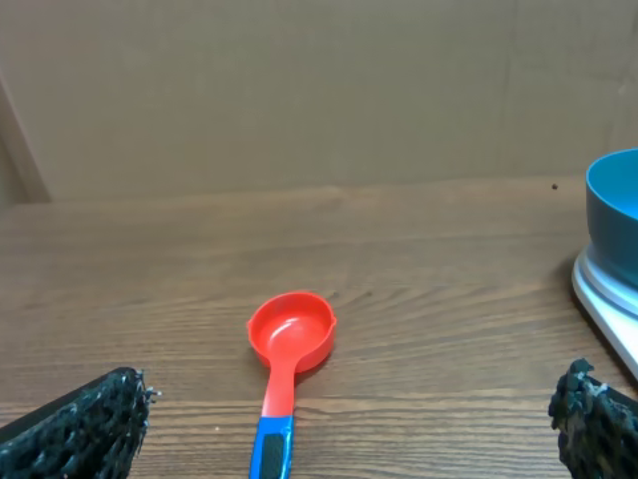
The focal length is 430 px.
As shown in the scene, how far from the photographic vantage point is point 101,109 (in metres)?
0.594

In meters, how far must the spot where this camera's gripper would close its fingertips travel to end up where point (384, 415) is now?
0.205

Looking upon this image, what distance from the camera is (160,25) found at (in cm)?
53.3

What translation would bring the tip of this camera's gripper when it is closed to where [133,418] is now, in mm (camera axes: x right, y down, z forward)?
(-47, 4, 1)

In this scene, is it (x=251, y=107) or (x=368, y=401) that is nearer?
(x=368, y=401)

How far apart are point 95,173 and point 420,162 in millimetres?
462

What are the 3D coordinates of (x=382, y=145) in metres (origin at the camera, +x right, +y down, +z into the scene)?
(0.086, -0.126, 0.578)

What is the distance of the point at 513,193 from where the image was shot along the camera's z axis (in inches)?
20.88

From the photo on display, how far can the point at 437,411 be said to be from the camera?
27.6 centimetres

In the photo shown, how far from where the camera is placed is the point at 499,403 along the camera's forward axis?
27.4 cm

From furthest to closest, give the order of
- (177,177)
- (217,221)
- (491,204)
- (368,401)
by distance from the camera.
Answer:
1. (177,177)
2. (217,221)
3. (491,204)
4. (368,401)

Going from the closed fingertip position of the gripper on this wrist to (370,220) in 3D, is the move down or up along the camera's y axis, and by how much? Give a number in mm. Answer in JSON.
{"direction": "up", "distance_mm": 57}

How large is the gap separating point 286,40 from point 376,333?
372mm

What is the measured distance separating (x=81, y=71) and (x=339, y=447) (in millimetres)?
554

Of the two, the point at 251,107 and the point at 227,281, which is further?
the point at 251,107

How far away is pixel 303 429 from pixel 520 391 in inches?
5.77

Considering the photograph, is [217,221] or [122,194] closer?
[217,221]

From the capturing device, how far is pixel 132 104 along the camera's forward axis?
585 millimetres

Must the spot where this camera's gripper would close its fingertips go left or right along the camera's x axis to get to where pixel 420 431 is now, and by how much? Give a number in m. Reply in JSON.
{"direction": "right", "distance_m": 0.056}

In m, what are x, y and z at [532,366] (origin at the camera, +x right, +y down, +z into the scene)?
(0.153, 0.091, 0.296)

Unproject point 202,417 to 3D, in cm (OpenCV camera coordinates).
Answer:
(-7.8, 12.1, 30.0)

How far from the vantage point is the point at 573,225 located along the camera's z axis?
44.7 centimetres

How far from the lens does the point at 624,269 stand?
11.33 inches

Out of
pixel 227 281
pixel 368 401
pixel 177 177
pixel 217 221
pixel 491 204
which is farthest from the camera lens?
pixel 177 177

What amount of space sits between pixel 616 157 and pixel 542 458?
0.257 m

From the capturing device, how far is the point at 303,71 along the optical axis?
1.773ft

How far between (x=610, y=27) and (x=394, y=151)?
0.293 meters
